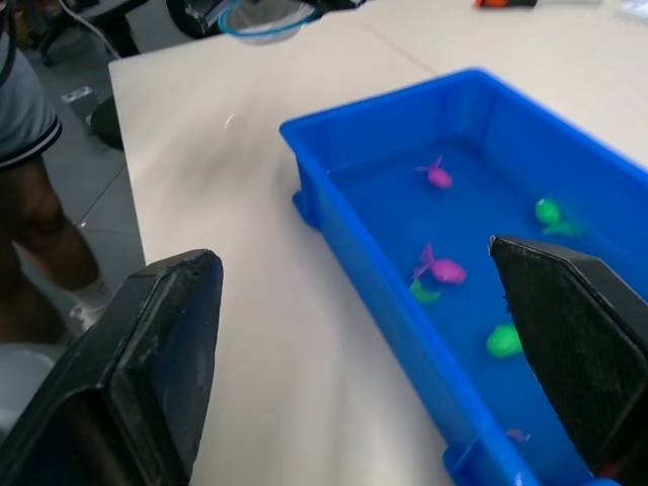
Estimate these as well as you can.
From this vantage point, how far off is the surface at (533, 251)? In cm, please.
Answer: 8.1
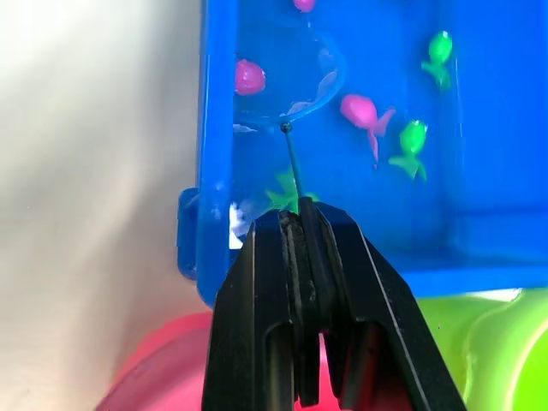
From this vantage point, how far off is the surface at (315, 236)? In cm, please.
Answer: 7.3
